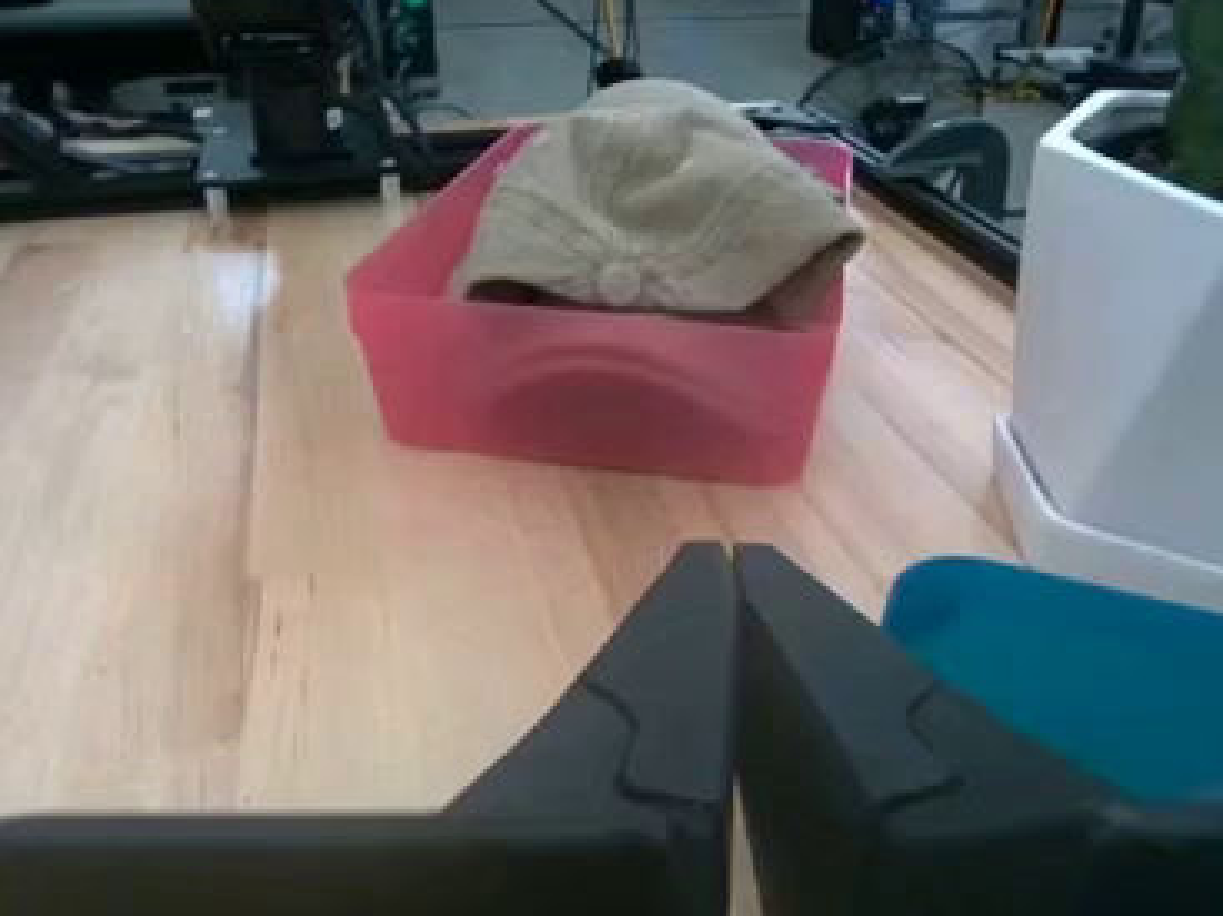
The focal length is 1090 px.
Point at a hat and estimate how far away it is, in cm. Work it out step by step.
Location: (658, 194)
Opposite edges: (497, 179), (852, 215)
Size in the image = √((852 − 497)² + (215 − 179)²) = 357 px
Real size ≈ 14.2 cm
Depth = focal length × real size / size in the image = 1090 × 14.2 / 357 = 43.4 cm
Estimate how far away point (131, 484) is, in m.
0.407
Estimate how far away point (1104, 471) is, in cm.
33.4
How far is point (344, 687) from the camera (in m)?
0.311
